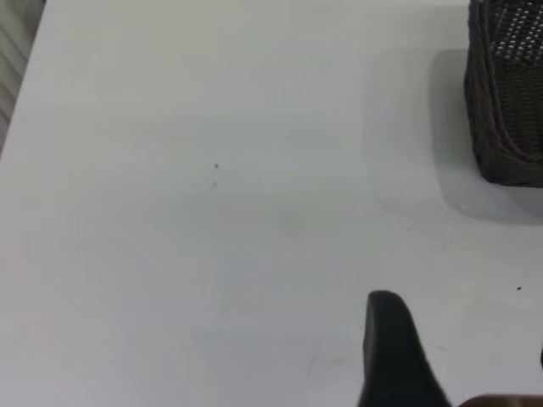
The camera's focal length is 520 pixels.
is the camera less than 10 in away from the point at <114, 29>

no

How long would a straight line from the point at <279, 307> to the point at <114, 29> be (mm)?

366

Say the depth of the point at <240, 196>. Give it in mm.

497

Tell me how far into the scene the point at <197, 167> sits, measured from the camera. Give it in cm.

51.1

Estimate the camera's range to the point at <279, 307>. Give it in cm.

45.1

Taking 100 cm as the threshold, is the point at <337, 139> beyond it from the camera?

no

